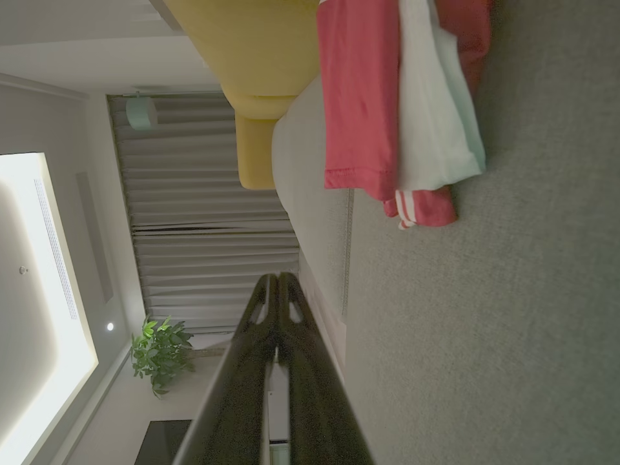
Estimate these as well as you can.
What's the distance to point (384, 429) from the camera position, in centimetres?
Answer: Roughly 28.6 cm from the viewpoint.
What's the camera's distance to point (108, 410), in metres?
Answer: 2.833 m.
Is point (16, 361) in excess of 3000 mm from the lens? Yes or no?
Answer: no
